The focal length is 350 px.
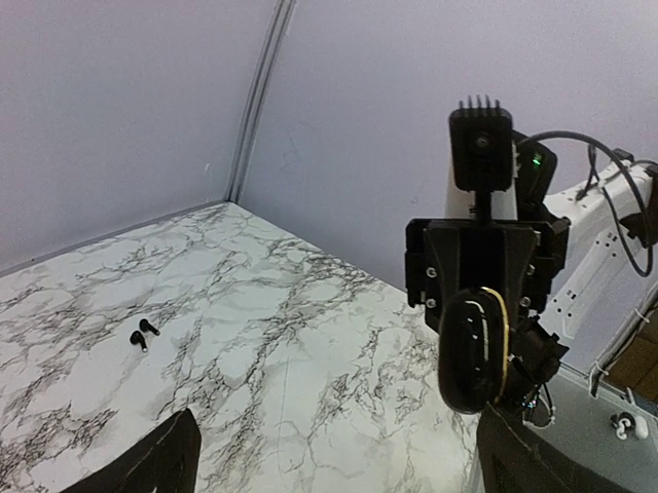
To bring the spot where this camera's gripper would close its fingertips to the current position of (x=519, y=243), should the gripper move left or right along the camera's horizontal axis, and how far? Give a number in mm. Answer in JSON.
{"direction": "right", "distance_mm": 104}

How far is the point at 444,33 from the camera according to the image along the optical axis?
57.8 centimetres

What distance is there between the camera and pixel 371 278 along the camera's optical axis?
0.729 m

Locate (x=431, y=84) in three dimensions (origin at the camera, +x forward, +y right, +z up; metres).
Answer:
(0.627, 0.194, 0.341)

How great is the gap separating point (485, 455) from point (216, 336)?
1.394 feet

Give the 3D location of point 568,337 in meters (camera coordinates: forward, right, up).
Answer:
(0.413, 0.335, -0.121)

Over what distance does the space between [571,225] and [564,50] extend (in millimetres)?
454

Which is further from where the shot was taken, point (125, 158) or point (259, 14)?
point (259, 14)

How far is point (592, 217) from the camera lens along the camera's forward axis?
303mm

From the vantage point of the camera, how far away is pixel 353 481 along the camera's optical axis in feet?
1.062

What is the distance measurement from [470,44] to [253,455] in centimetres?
76.0

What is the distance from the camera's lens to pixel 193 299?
1.645 ft

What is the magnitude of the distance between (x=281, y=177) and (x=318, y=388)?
0.564 m

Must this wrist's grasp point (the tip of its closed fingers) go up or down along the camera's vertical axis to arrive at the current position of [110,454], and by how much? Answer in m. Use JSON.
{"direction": "down", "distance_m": 0.146}

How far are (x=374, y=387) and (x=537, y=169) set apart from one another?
35.4cm

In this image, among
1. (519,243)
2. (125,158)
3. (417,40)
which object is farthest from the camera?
(417,40)

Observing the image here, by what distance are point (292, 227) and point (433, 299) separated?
68.8 centimetres

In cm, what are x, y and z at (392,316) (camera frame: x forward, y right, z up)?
(63.0, 10.5, -11.7)

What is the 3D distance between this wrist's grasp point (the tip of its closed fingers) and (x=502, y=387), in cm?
7.6

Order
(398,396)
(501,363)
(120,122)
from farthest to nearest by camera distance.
(120,122) → (398,396) → (501,363)

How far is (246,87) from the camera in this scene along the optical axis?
759 millimetres

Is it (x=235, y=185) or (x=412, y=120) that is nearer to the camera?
(x=412, y=120)

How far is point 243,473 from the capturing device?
296mm

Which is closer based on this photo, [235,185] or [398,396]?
[398,396]

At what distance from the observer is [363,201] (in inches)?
30.24

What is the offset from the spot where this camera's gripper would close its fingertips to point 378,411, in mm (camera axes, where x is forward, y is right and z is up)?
(331, 56, -155)

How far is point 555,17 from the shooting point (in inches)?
18.40
